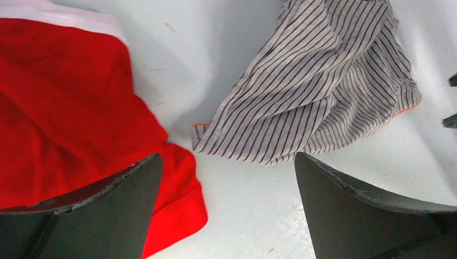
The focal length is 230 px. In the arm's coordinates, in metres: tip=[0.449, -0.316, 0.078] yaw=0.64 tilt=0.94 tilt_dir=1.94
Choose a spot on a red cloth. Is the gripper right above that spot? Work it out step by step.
Red cloth: pixel (81, 129)
Going straight down, the gripper lands at: (206, 153)
Error right in the picture ≈ -0.088 m
Error up in the picture ≈ 0.019 m
Picture right, in the arm's axes = (cos(yaw), sin(yaw)) = (cos(0.64), sin(0.64)) = (0.802, 0.597)
Picture up, in the arm's axes = (-sin(yaw), cos(yaw)) = (-0.597, 0.802)
Move = error right × picture right + error up × picture up = -0.088 × (0.802, 0.597) + 0.019 × (-0.597, 0.802) = (-0.082, -0.037) m
Goal = tip + move = (0.449, -0.316) + (-0.082, -0.037) = (0.367, -0.353) m
Length of the move = √((-0.082)² + (-0.037)²) = 0.090 m
Lined up (within 0.02 m)? 0.090 ≥ 0.02, so no
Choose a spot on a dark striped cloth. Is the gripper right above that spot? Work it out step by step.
Dark striped cloth: pixel (326, 86)
Going straight down, the gripper lands at: (206, 153)
Error right in the picture ≈ 0.119 m
Error up in the picture ≈ 0.064 m
Picture right, in the arm's axes = (cos(yaw), sin(yaw)) = (cos(0.64), sin(0.64)) = (0.802, 0.597)
Picture up, in the arm's axes = (-sin(yaw), cos(yaw)) = (-0.597, 0.802)
Move = error right × picture right + error up × picture up = 0.119 × (0.802, 0.597) + 0.064 × (-0.597, 0.802) = (0.057, 0.122) m
Goal = tip + move = (0.449, -0.316) + (0.057, 0.122) = (0.506, -0.194) m
Length of the move = √(0.057² + 0.122²) = 0.135 m
Lined up (within 0.02 m)? 0.135 ≥ 0.02, so no
